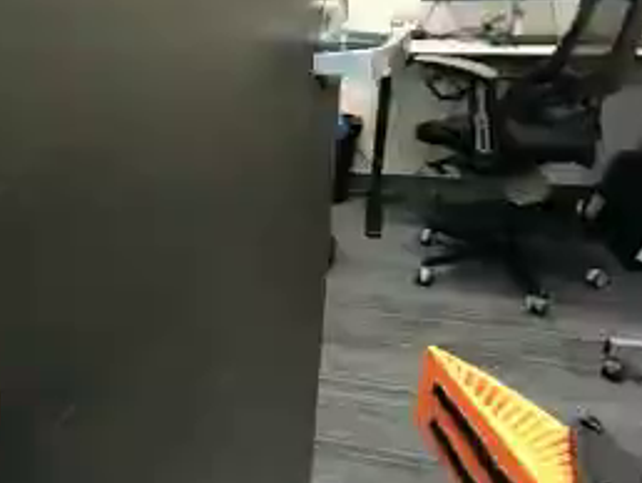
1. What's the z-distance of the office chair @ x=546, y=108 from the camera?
2.05 m
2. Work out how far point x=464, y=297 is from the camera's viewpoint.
2.27 m
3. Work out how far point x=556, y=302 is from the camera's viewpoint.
2.29 m
